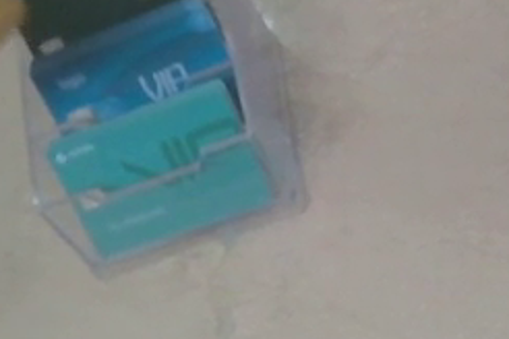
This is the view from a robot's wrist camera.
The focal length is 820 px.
the blue credit card @ column 137, row 63 physical width - 3.6 centimeters.
the blue credit card @ column 137, row 63 observed depth - 35.4 centimeters.
the blue credit card @ column 137, row 63 longest dimension - 8.8 centimeters.
